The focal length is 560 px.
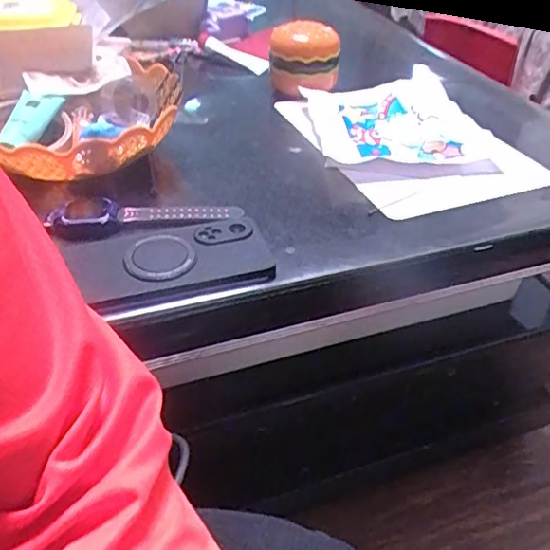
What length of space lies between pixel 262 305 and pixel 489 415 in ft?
1.698

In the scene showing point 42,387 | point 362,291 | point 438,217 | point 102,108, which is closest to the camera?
point 42,387

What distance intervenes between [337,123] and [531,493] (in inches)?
23.22

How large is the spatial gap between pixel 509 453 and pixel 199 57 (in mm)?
756

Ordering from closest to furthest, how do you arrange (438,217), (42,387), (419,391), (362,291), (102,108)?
(42,387) → (362,291) → (438,217) → (102,108) → (419,391)

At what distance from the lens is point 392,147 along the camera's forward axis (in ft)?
2.068

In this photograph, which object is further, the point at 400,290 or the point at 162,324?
the point at 400,290

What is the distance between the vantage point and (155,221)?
48.7 centimetres

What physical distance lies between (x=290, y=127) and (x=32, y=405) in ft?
1.825

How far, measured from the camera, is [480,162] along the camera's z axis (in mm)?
573

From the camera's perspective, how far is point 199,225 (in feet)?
1.572

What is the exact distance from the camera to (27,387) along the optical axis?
217mm

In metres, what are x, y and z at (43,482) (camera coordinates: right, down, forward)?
(-0.092, 0.082, 0.219)

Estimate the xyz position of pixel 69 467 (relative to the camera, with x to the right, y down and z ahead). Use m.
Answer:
(-0.082, 0.077, 0.222)

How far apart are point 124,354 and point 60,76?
43.8cm

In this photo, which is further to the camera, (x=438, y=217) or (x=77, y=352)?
(x=438, y=217)

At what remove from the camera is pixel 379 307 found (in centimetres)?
50.3

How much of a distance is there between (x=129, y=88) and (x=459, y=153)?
370mm

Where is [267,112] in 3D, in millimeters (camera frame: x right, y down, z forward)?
(-9, -217, 742)

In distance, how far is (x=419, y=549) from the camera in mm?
732

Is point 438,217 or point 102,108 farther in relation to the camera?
point 102,108

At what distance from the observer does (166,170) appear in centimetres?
59.4

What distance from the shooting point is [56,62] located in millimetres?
613
